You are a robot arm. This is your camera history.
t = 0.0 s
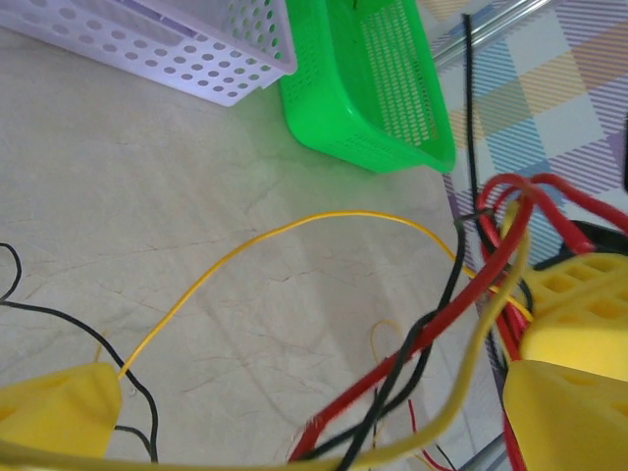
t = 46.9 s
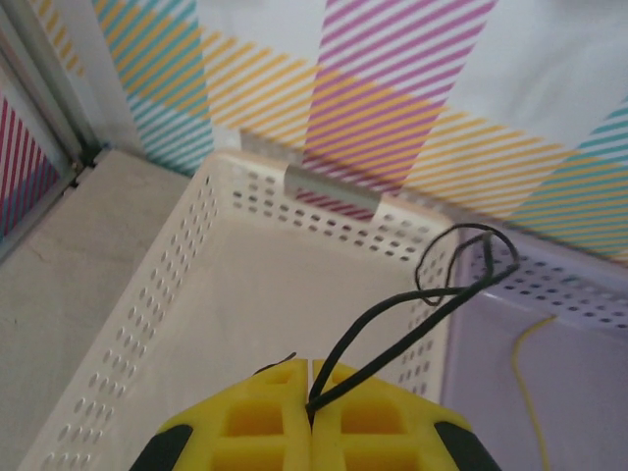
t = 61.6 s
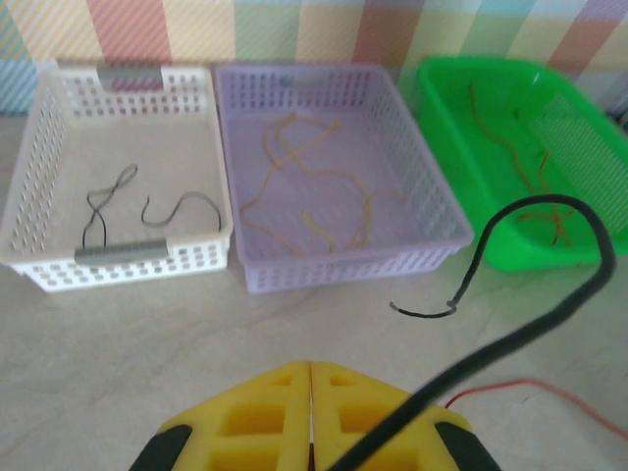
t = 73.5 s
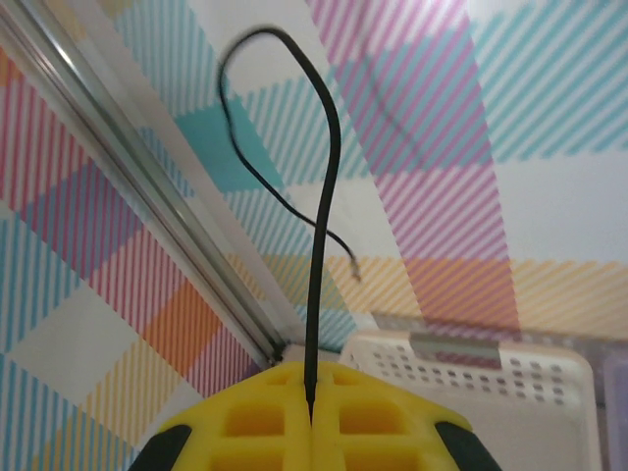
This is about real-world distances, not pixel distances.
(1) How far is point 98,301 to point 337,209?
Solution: 0.262 m
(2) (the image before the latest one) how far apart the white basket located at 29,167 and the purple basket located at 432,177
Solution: 0.454 m
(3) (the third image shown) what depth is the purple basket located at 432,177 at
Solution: 0.475 m
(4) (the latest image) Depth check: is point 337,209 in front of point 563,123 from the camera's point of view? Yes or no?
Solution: No
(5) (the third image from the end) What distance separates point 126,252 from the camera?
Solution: 0.350 m
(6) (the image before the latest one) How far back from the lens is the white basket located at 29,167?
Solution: 0.405 m
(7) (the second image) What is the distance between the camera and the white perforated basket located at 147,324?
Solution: 0.280 m
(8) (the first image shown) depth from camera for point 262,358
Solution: 0.309 m
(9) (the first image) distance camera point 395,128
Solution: 0.557 m
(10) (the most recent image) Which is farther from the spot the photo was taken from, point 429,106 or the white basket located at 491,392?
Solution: The white basket located at 491,392
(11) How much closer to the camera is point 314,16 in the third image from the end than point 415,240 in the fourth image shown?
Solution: 0.093 m
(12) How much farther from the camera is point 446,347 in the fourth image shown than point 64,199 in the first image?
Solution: 0.119 m
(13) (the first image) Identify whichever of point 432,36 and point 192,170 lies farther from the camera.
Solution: Point 432,36
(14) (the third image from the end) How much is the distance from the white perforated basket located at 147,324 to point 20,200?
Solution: 0.239 m
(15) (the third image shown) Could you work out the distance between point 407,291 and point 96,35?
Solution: 0.509 m
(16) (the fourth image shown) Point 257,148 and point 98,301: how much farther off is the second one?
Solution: 0.058 m
